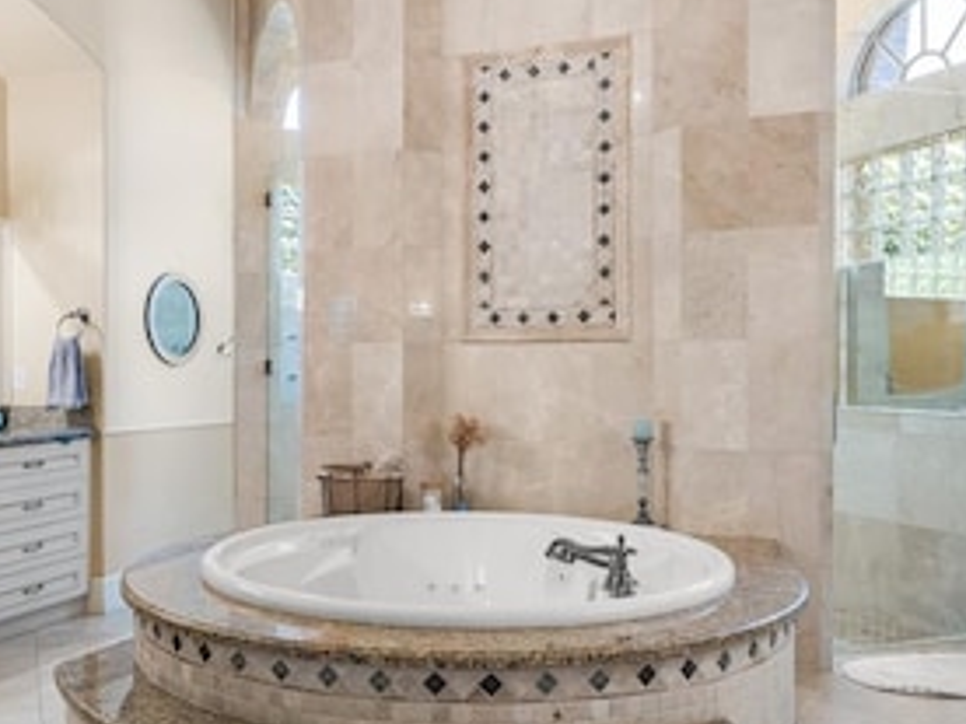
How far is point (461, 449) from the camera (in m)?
4.414
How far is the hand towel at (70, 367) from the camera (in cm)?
472.7
